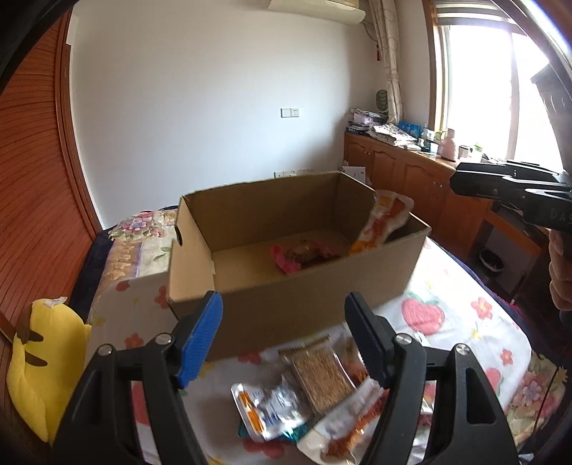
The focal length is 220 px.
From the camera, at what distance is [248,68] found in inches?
54.37

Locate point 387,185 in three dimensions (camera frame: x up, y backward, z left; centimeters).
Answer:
(43.1, -165.4, -85.9)

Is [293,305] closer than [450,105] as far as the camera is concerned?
Yes

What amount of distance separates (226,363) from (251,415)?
0.08 meters

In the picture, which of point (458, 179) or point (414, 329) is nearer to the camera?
point (458, 179)

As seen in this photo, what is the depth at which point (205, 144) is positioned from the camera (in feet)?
5.34

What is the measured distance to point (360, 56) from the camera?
5.029 ft

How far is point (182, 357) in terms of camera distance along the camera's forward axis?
0.211 feet

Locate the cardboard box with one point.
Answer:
(286,308)

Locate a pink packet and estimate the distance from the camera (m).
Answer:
[286, 256], 0.358 m

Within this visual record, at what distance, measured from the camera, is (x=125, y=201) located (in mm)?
1594

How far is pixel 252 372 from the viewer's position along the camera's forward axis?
8.40 inches

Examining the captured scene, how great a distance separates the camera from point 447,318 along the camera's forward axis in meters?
0.25

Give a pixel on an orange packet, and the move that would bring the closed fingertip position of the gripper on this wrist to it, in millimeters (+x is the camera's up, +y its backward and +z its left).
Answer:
(386, 218), offset (62, -168, -150)

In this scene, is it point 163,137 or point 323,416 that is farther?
point 163,137

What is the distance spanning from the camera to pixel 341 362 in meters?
0.21

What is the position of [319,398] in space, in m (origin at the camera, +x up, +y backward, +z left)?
(-0.157, -0.170, -0.034)

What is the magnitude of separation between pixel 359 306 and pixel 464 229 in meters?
1.45

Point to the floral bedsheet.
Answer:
[465, 322]

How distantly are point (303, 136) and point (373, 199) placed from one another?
5.797 feet

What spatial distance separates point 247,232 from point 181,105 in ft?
5.25
